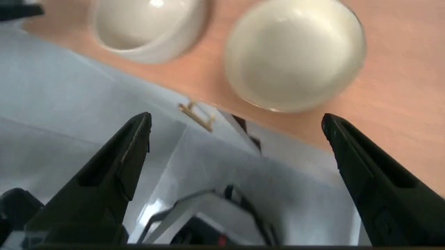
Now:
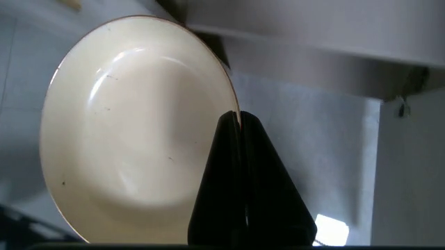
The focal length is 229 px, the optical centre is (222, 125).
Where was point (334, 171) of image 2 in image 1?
[332, 236]
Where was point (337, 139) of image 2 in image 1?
[336, 210]
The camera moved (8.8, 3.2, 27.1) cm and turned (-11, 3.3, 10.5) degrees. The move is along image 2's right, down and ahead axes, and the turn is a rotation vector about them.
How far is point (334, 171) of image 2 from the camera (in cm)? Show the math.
In image 1: (332, 236)
Lens distortion: small
Corrected for the turn = (332, 236) rotated by (11, -3.3, -10.5) degrees = (323, 166)
Parallax in x = 323 - 334 = -11 px
Pixels from centre = 323 - 222 = 101 px
Depth = (focal length * move right - pixels from centre * move ahead) / parallax = (229 * 8.8 - 101 * 27.1) / (-11) = (2015.2 - 2737.1) / (-11) = -721.9 / (-11) = 65.6 cm
